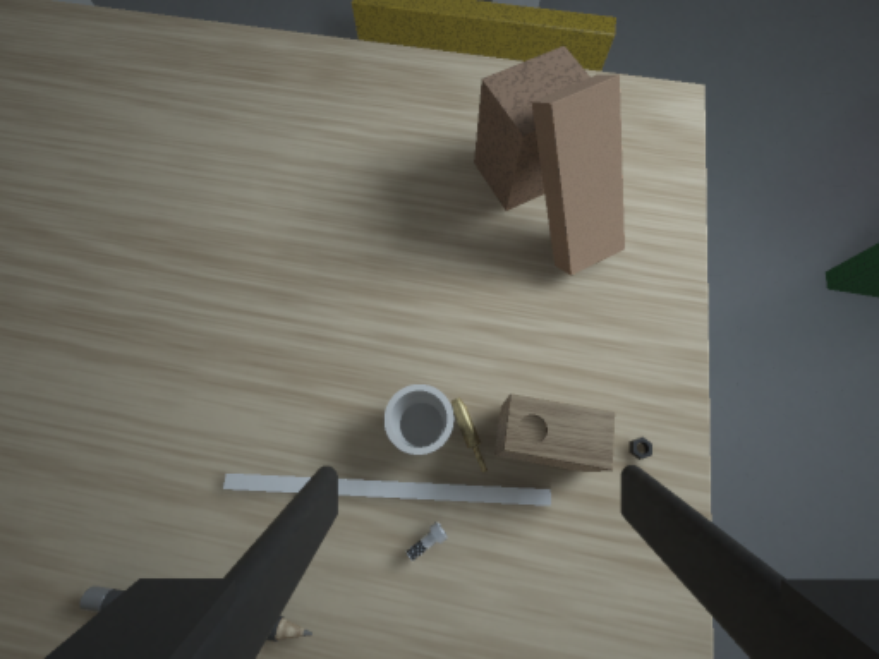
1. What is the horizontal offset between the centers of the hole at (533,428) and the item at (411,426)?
6.9 centimetres
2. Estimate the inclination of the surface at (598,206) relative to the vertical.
36°
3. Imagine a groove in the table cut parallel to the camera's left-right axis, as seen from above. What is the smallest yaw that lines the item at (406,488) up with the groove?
3°
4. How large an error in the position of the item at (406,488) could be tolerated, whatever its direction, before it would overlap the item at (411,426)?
1.9 centimetres
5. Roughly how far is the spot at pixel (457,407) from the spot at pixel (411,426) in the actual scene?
3.5 centimetres
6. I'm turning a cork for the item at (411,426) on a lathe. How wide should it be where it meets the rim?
3.6 centimetres
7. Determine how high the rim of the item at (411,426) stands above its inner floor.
3.1 centimetres
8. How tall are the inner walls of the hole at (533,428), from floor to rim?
0.4 centimetres
